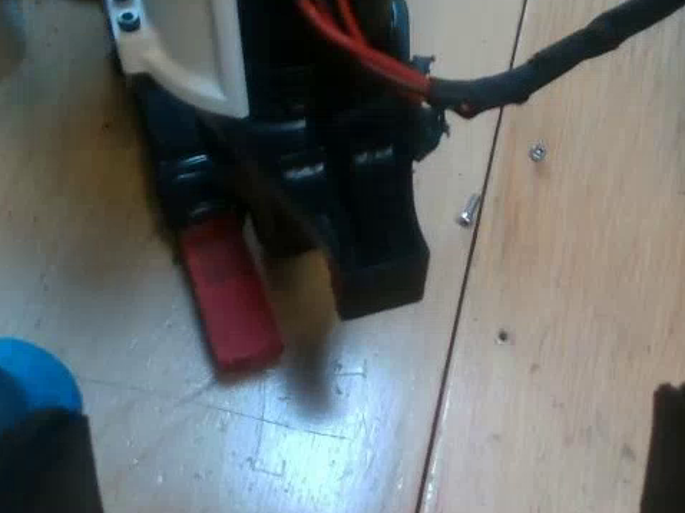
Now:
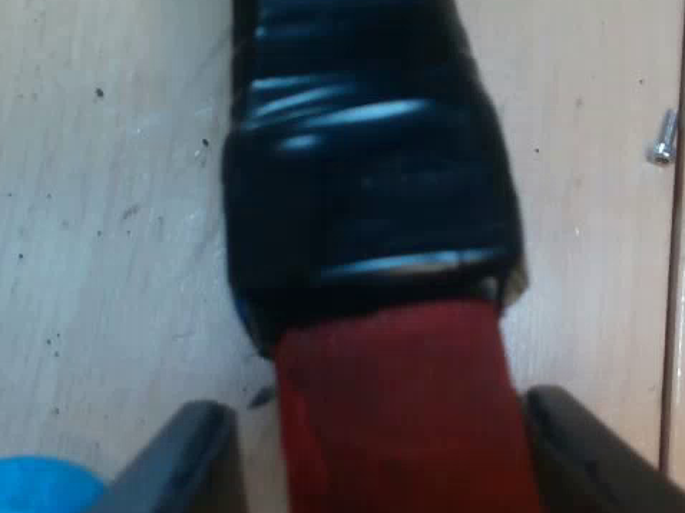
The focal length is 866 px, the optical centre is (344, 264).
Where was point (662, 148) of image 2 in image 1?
[465, 215]
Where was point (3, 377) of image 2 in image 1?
[9, 293]
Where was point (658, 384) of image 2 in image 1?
[441, 363]
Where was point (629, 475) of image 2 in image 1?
on the gripper
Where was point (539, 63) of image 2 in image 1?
hidden
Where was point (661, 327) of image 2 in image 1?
[448, 327]
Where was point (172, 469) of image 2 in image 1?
on the gripper
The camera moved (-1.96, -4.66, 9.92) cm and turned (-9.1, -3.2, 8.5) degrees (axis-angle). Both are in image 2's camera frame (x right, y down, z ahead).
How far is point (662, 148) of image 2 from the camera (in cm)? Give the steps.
Same point in image 1: (465, 215)
Lens distortion: small
Corrected for the turn = (465, 215) rotated by (9.1, 3.2, -8.5) degrees = (499, 52)
Shift in x = 499 - 662 = -163 px
Pixels from centre = 499 - 344 = 155 px
Depth = (focal length * move right - pixels from centre * move ahead) / shift = (866 * (-1.96) - 155 * 9.92) / (-163) = (-1697.36 - 1537.6) / (-163) = -3234.96 / (-163) = 19.8 cm
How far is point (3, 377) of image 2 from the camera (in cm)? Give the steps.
Same point in image 1: (9, 293)
Lens distortion: small
Corrected for the turn = (9, 293) rotated by (9.1, 3.2, -8.5) degrees = (60, 201)
Shift in y = 201 - 377 = -176 px
Pixels from centre = 201 - 264 = -63 px
Depth = (focal length * move down - pixels from centre * move ahead) / shift = (866 * (-4.66) - (-63) * 9.92) / (-176) = (-4035.56 - (-624.96)) / (-176) = -3410.6 / (-176) = 19.4 cm
